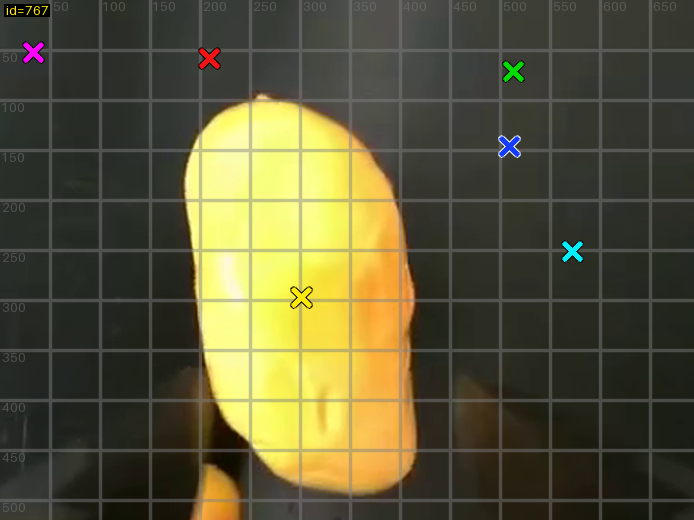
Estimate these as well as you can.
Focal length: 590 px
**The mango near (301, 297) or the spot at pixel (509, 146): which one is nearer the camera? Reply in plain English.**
The mango near (301, 297) is nearer the lens.

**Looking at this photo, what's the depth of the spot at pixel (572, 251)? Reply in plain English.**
Approximately 20.5 cm.

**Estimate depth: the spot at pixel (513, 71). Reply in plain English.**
About 20.0 cm.

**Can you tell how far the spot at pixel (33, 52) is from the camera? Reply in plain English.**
Somewhere near 18.4 cm.

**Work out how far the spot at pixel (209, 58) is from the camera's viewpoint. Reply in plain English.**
I'd say 19.0 cm.

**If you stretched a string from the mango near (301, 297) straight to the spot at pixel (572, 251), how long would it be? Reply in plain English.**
It comes to 10.5 cm.

